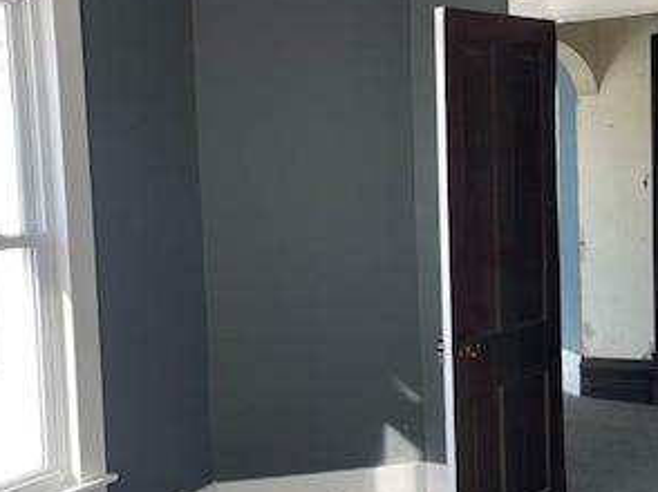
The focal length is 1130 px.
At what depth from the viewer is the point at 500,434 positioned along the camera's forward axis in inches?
169

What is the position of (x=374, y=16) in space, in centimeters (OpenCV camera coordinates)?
(19, -97, 479)

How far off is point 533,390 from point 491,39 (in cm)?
138

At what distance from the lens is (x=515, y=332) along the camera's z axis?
4.39 metres

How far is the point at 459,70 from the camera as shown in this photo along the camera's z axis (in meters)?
4.03

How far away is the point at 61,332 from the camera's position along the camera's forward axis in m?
3.92

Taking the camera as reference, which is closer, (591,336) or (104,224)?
(104,224)

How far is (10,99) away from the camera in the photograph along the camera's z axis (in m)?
3.78

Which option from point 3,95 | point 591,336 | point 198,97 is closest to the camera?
point 3,95

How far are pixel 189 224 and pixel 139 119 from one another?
1.69 ft

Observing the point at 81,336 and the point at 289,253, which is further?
the point at 289,253

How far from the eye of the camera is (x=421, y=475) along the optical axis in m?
4.96

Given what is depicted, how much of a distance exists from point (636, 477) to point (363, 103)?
2.19 metres

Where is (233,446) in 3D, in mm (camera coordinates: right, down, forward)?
(-403, 845, 4722)

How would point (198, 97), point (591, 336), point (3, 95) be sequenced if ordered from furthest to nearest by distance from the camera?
point (591, 336) → point (198, 97) → point (3, 95)

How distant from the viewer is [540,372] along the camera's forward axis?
14.9 feet

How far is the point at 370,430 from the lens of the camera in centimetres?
489

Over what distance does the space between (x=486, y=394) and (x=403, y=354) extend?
2.49 ft

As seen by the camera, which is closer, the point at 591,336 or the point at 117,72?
the point at 117,72

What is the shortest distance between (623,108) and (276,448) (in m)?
3.36

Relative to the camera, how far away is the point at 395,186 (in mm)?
4862

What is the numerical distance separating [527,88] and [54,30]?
5.95 ft

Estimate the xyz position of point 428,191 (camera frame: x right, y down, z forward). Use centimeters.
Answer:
(42, -23, 486)
